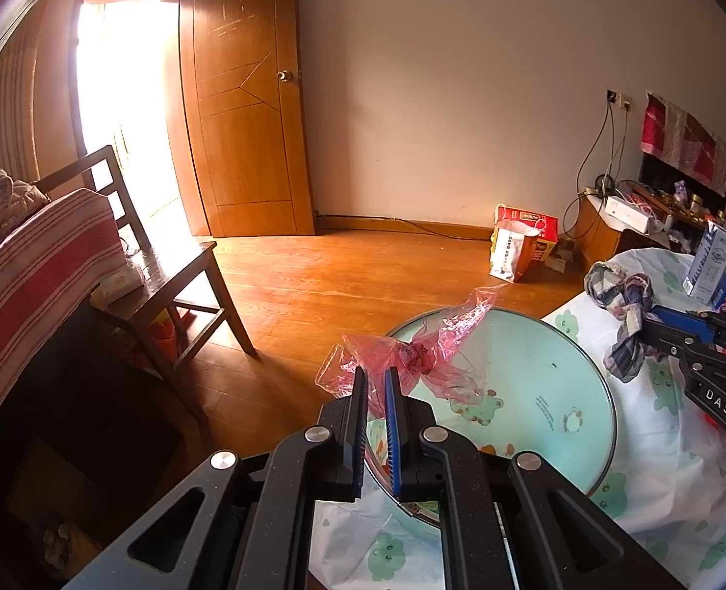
So how far is the spot at (309, 150) from the spot at (568, 394)?
[1] 1.7 metres
[2] 0.9 metres
Answer: [1]
The spot at (336, 443) and the spot at (361, 211): which is further from the camera?
[1] the spot at (336, 443)
[2] the spot at (361, 211)
Answer: [2]
Less than 1 metre between the lens and the spot at (309, 150)?
[1] Yes
[2] No
Answer: [2]
Tell me the distance between the camera and the spot at (391, 231).
[1] 2.9 metres
[2] 1.8 metres
Answer: [2]
What's the camera depth reading for the spot at (492, 197)?
[1] 0.9 metres
[2] 1.5 metres
Answer: [2]
distance from camera to the spot at (532, 318)? No need to be exact.
Answer: 0.3 metres.
